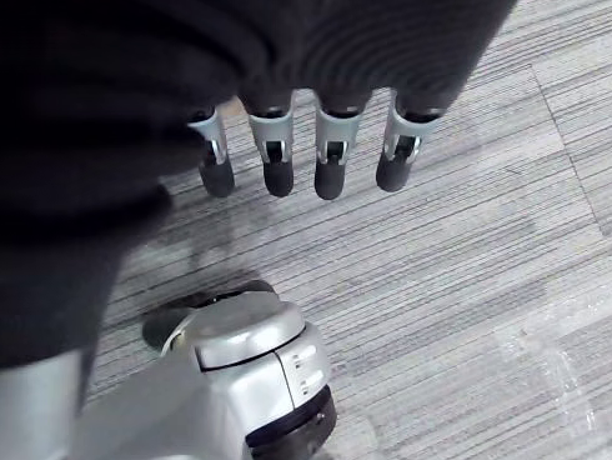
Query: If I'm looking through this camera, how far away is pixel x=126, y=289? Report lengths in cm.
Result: Looks like 53.7 cm.
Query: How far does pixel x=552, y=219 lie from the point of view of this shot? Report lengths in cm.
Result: It's roughly 59.9 cm from the lens.
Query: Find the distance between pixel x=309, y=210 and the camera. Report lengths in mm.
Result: Maybe 567 mm.
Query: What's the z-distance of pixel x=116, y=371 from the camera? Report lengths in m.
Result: Depth: 0.531 m.
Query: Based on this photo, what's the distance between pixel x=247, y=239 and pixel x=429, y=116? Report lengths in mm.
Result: 468 mm
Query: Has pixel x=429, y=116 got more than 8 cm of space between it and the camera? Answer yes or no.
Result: yes
